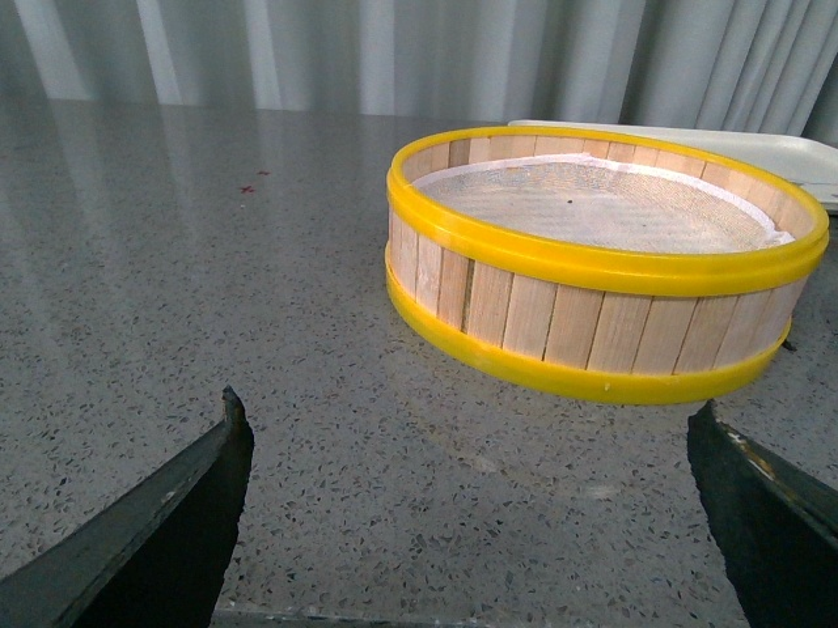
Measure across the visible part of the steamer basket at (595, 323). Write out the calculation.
True span ≈ 18.3 cm
Edge pixels: (390, 231), (797, 298)
Apparent span = √((797 - 390)² + (298 - 231)²) = 412 px
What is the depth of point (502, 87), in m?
0.705
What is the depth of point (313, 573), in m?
0.150
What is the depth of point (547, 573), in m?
0.152
